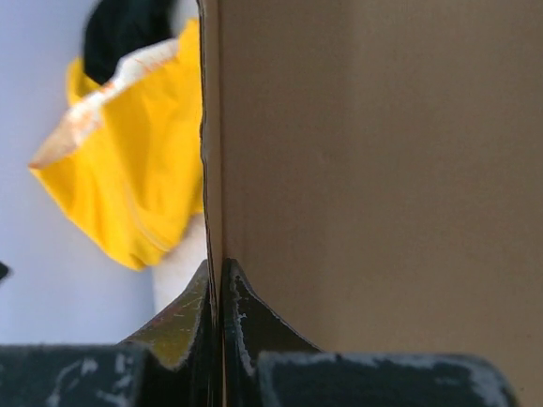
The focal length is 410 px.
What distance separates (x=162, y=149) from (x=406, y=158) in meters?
0.360

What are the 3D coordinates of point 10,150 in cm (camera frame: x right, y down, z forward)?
(-41.7, -8.5, 60.9)

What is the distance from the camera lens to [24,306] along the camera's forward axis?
633mm

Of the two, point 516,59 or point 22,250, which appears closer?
point 516,59

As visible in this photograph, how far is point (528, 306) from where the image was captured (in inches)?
8.58

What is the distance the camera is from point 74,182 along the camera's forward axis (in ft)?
2.131

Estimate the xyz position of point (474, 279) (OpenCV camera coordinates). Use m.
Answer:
(0.102, 0.039, 0.214)

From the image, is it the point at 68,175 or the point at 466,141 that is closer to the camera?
the point at 466,141

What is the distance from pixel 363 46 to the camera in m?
0.183

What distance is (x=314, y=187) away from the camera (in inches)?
7.44

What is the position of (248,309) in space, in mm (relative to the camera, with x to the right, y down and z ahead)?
(-6, 25, 95)

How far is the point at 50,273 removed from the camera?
25.84 inches

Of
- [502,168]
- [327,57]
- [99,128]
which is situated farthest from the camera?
[99,128]

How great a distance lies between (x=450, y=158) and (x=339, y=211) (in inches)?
2.32

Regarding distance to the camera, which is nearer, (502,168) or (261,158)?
(261,158)

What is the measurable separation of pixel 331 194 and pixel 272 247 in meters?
0.036

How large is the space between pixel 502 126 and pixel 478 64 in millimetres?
31

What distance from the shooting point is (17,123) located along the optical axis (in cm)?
61.2

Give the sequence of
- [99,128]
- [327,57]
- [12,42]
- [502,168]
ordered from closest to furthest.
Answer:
[327,57] < [502,168] < [99,128] < [12,42]

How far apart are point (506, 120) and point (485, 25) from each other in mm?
44

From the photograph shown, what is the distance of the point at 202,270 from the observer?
126 mm

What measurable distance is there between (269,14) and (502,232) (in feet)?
0.505

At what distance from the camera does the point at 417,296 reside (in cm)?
21.0
